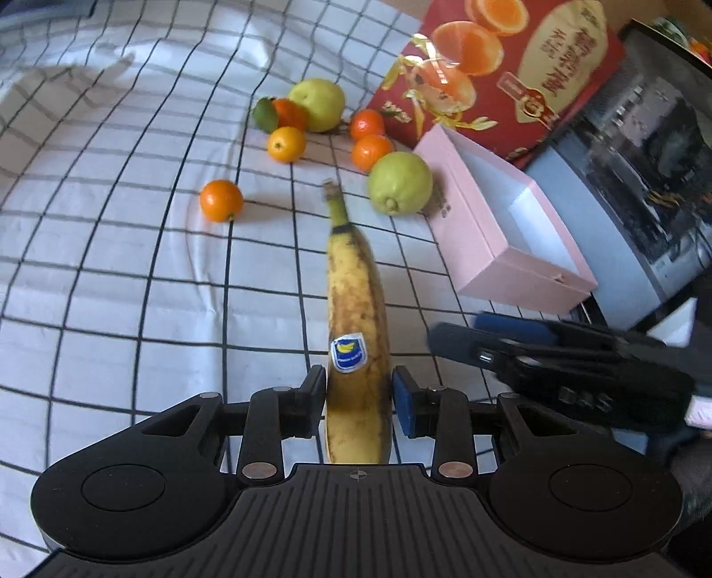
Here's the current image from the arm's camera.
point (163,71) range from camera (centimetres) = 26
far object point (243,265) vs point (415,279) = point (415,279)
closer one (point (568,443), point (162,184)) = point (568,443)
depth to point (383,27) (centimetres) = 35
